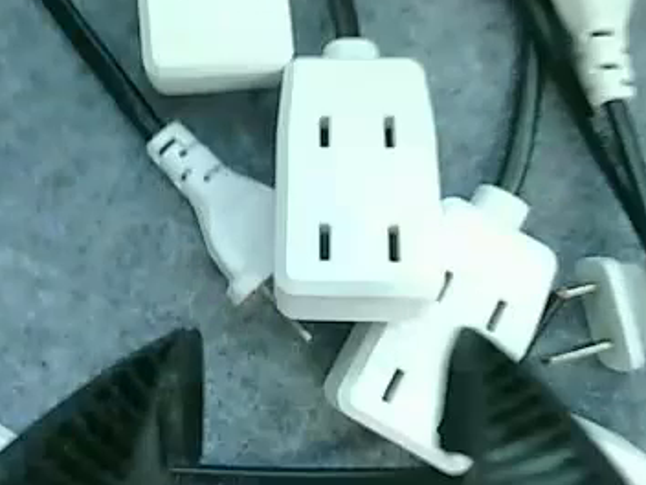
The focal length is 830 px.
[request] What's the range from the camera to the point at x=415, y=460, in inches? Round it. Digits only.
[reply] 7
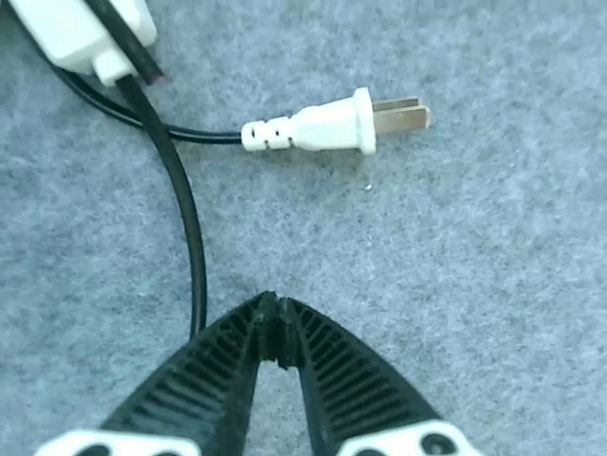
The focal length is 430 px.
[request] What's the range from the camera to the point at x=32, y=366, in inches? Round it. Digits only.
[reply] 6
